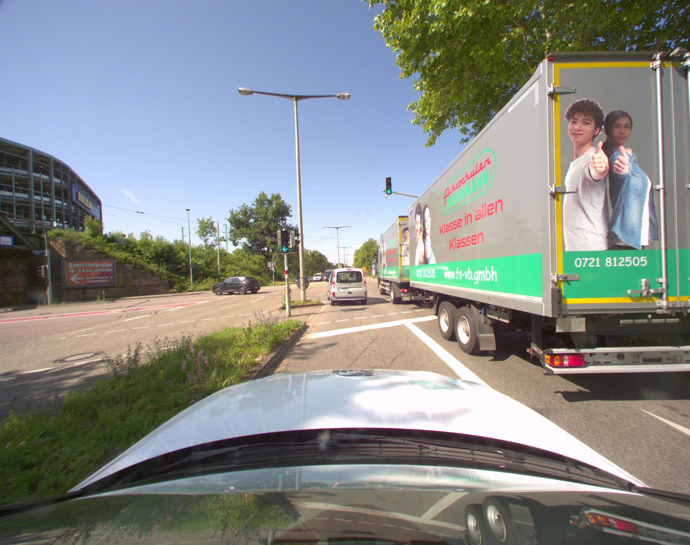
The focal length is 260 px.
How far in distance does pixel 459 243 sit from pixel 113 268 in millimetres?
35418

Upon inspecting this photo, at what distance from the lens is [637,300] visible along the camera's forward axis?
2.43m

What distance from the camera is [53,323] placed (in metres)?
11.9

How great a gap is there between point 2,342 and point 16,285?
25.3 metres

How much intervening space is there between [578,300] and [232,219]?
6201 cm

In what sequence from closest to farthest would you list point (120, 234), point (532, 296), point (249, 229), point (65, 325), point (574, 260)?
1. point (574, 260)
2. point (532, 296)
3. point (65, 325)
4. point (120, 234)
5. point (249, 229)

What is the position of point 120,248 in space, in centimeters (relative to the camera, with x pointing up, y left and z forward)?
(264, 2692, 3027)

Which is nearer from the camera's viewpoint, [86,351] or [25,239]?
[86,351]

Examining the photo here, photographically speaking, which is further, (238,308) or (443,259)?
(238,308)

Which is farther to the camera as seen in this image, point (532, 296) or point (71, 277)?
point (71, 277)

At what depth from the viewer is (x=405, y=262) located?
1018 cm

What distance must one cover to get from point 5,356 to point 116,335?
208 cm

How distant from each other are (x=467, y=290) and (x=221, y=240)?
46.8m

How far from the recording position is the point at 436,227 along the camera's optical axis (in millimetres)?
5891

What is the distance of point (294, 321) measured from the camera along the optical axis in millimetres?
6867

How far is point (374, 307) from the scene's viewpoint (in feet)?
38.2

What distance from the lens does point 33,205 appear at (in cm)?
5066

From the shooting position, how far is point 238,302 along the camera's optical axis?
16.9 meters

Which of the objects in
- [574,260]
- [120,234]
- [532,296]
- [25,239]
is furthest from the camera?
[120,234]

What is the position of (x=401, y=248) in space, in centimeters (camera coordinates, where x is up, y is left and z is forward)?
(85, -203, 1013)

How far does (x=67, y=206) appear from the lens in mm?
58808

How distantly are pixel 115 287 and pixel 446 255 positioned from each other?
35164 millimetres

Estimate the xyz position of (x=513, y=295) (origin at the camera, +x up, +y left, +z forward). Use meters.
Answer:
(-0.30, -2.08, 3.28)
